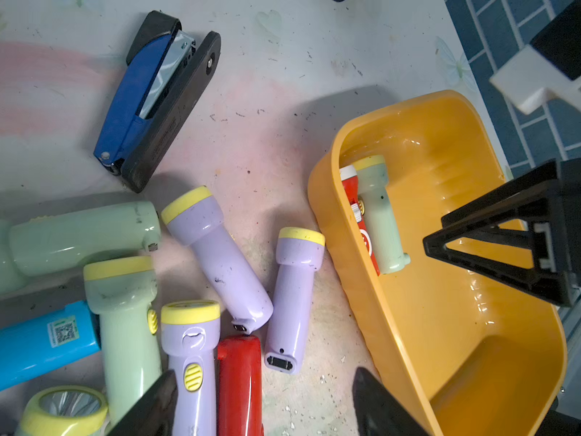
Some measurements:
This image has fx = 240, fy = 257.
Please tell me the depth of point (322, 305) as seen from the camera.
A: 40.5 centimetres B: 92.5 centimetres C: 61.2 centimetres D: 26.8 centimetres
D
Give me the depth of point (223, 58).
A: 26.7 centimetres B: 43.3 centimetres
A
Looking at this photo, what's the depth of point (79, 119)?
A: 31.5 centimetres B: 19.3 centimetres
B
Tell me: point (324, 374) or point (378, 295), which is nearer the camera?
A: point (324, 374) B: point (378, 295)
B
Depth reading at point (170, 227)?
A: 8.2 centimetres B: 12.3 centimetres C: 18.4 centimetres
C
